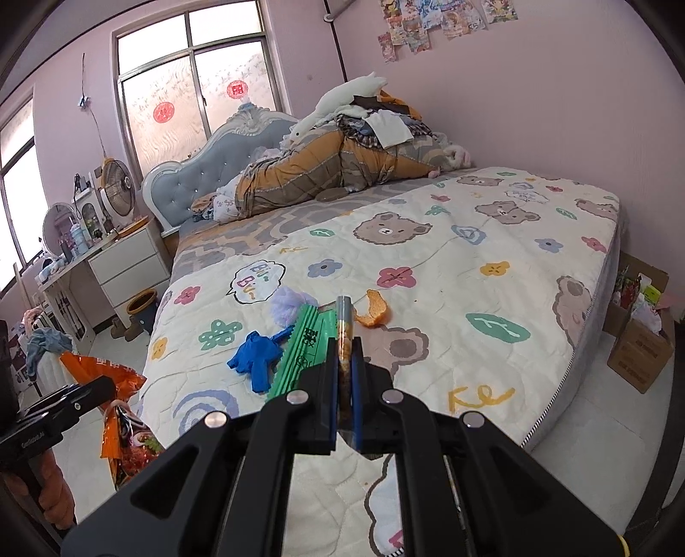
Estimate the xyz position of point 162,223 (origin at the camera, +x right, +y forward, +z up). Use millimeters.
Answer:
(-1450, 1698, 441)

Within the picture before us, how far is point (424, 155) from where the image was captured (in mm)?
1322

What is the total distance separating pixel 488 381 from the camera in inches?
10.82

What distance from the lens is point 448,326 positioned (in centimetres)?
37.1

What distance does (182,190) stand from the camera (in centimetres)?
168.5

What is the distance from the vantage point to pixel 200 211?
1.66m

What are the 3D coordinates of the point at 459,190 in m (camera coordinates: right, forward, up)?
(0.494, 1.007, 0.376)

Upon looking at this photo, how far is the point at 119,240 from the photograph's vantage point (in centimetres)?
134.7

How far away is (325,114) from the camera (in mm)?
1463

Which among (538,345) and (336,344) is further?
(538,345)

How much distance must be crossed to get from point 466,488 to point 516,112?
1.71 meters

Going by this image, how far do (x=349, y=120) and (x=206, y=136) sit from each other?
4.519ft

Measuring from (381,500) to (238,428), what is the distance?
0.22 m

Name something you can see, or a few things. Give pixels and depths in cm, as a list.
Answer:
- blue glove (257,358): 36.7 cm
- purple fluffy ball (289,306): 44.2 cm
- curled orange peel (377,313): 41.1 cm
- bear quilt (471,274): 47.7 cm
- green wrapper (306,347): 12.1 cm

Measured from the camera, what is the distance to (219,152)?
175.3 cm

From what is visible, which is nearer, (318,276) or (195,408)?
(195,408)

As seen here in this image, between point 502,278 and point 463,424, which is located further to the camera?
point 502,278

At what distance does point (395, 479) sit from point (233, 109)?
2.63 m
